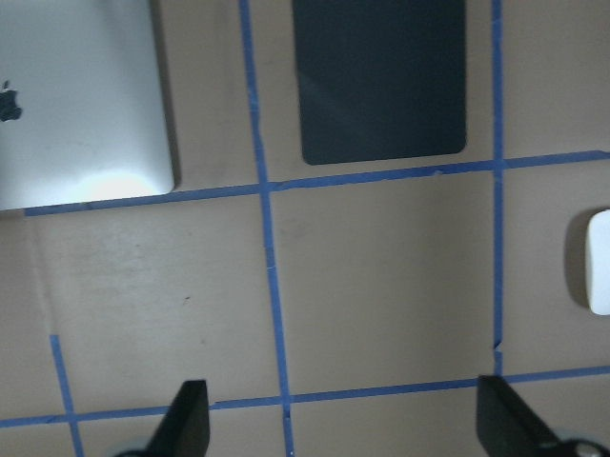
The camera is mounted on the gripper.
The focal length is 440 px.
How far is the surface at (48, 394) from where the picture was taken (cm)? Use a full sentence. The z-distance from the camera to the surface at (48, 394) is 50.1 centimeters.
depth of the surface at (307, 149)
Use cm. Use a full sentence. The surface at (307, 149) sits 44.5 centimeters from the camera.
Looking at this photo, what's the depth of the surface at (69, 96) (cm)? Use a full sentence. As far as I can tell, the surface at (69, 96) is 42.8 centimeters from the camera.
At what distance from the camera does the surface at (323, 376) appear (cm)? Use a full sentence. The distance between the camera and the surface at (323, 376) comes out to 49.7 centimeters.
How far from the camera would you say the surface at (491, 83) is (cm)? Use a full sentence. As far as I can tell, the surface at (491, 83) is 43.3 centimeters from the camera.
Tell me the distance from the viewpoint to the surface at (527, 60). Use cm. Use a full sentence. As far as I can tell, the surface at (527, 60) is 42.9 centimeters from the camera.
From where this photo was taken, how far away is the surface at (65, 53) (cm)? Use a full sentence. In camera coordinates, the surface at (65, 53) has a depth of 42.0 centimeters.
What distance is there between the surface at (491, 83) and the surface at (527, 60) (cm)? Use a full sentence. As the crow flies, the surface at (491, 83) to the surface at (527, 60) is 4.0 centimeters.
